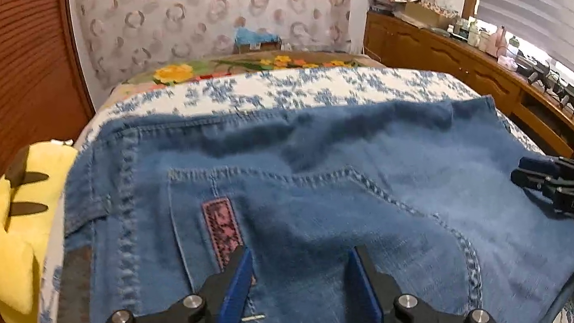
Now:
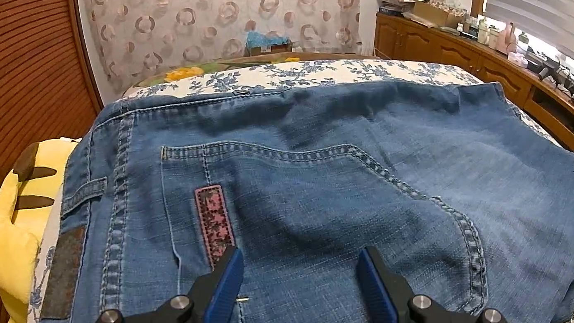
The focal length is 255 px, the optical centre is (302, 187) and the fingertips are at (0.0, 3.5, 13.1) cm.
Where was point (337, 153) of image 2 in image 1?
[338, 176]
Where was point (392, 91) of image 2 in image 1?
[389, 111]
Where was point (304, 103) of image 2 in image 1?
[306, 126]
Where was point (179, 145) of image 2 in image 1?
[186, 167]
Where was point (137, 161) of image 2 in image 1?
[143, 181]
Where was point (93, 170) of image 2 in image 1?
[95, 189]
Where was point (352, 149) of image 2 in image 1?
[352, 172]
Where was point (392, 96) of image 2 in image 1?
[389, 116]
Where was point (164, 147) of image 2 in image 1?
[172, 169]
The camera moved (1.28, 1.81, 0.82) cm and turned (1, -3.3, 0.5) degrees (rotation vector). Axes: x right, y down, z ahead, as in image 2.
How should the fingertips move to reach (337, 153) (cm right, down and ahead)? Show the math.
Same point in image 1: (338, 176)
Lens distortion: small
With the camera's turn undone = (338, 176) rotated by (-1, 3.3, -0.5) degrees = (353, 180)
Disparity in y = 180 - 153 = 27 px
Pixels from centre = 180 - 187 = -7 px
Depth = (focal length * move down - pixels from centre * move ahead) / disparity = (255 * 1.81 - (-7) * 0.82) / 27 = (461.55 - (-5.74)) / 27 = 467.29 / 27 = 17.3 cm
Right of the camera = (x - centre x) * depth / focal length = (337 - 302) * 17.3 / 255 = 2.4 cm
Down from the camera = (y - centre y) * depth / focal length = (153 - 187) * 17.3 / 255 = -2.3 cm
Offset = (right, down, depth) - fingertips = (2.4, -2.3, 17.3) - (0.0, 3.5, 13.1) = (2.4, -5.8, 4.2) cm
If I closed now, would that point be between the fingertips? no
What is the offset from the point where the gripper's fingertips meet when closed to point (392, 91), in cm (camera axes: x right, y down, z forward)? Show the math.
Same point in image 1: (389, 111)
Lens distortion: too large to triangulate
Estimated depth ≈ 21.0 cm
Right of the camera ≈ 8.2 cm
Down from the camera ≈ -8.8 cm
Offset = (right, down, depth) - fingertips = (8.2, -8.8, 21.0) - (0.0, 3.5, 13.1) = (8.2, -12.3, 7.9) cm
If I closed now, would that point be between the fingertips? no
